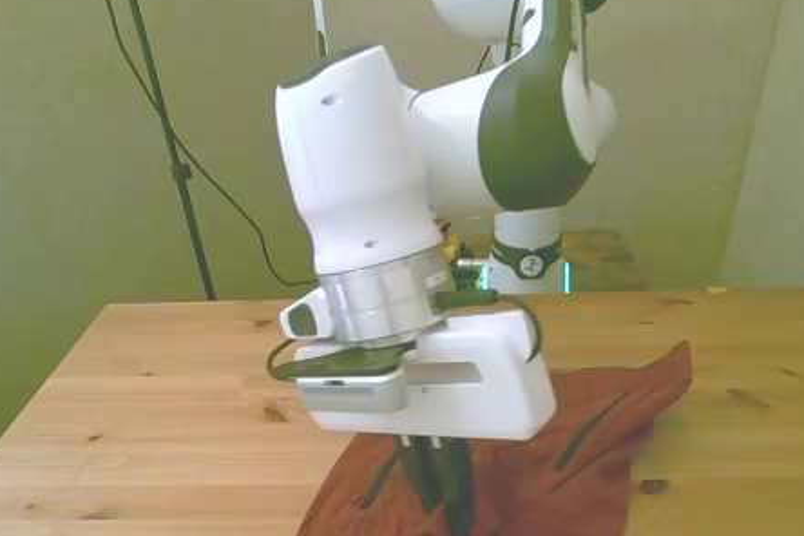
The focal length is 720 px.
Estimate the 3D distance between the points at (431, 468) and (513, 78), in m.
0.263
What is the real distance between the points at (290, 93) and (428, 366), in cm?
18.6
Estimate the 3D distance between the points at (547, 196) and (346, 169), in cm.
13.3
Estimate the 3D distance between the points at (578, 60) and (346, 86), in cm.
17.3
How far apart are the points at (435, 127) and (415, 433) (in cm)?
20.7
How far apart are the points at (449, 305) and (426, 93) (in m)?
0.158
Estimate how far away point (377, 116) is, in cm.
41.9
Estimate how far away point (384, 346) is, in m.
0.463
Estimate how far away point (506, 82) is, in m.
0.449
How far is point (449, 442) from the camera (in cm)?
48.5
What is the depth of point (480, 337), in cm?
42.7
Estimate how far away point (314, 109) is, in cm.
41.5
